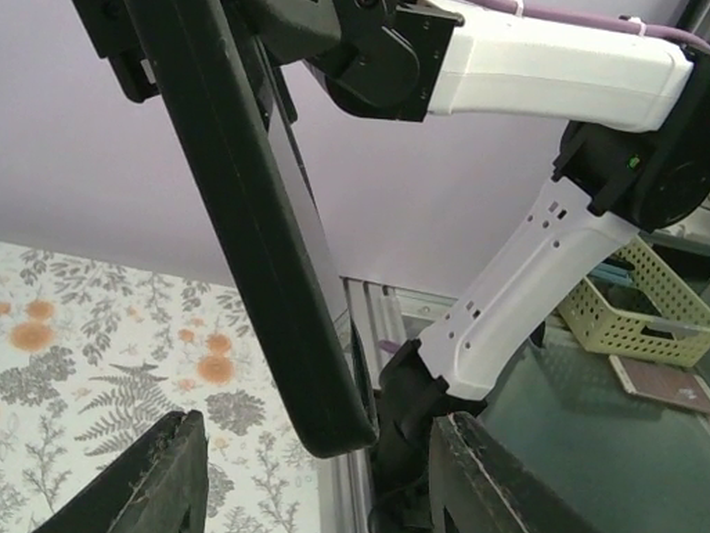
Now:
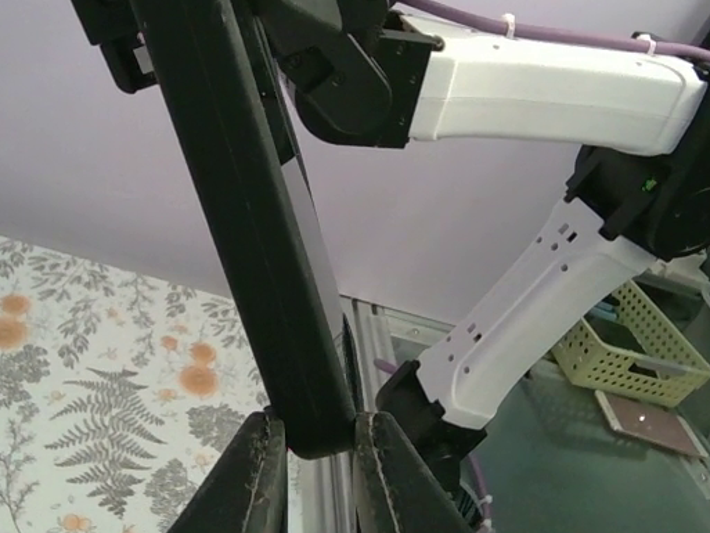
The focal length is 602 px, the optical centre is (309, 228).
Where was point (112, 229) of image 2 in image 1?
[127, 231]
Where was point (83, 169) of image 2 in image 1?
[95, 177]
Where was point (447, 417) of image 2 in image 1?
[451, 391]
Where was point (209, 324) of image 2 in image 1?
[224, 316]
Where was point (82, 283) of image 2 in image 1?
[101, 285]
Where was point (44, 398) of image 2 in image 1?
[72, 394]
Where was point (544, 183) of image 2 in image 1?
[542, 155]
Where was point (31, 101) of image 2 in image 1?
[40, 117]
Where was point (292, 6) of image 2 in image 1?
moved
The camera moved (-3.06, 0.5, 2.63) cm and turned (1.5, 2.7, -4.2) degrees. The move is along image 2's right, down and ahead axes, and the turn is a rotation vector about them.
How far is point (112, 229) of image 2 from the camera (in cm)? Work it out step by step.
In image 1: (127, 231)
Lens distortion: small
Without the rotation = (127, 231) rotated by (-1.5, -2.7, 4.2) degrees = (95, 232)
Shift in x = 95 - 112 = -17 px
Pixels from centre = 95 - 309 = -214 px
Depth = (focal length * move right - pixels from centre * move ahead) / shift = (602 * (-3.06) - (-214) * 2.63) / (-17) = (-1842.12 - (-562.82)) / (-17) = -1279.3 / (-17) = 75.3 cm
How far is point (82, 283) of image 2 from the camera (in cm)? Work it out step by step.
In image 1: (101, 285)
Lens distortion: small
Without the rotation = (101, 285) rotated by (-1.5, -2.7, 4.2) degrees = (64, 285)
Shift in x = 64 - 82 = -18 px
Pixels from centre = 64 - 309 = -245 px
Depth = (focal length * move right - pixels from centre * move ahead) / shift = (602 * (-3.06) - (-245) * 2.63) / (-18) = (-1842.12 - (-644.35)) / (-18) = -1197.77 / (-18) = 66.5 cm
